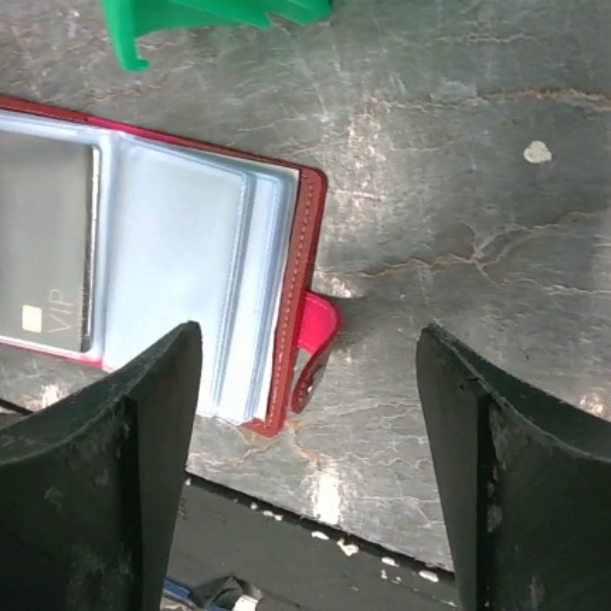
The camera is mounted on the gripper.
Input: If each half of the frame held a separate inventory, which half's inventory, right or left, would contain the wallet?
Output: left
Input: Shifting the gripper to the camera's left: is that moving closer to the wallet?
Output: yes
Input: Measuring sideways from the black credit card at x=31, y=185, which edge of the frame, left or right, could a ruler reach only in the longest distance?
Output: right
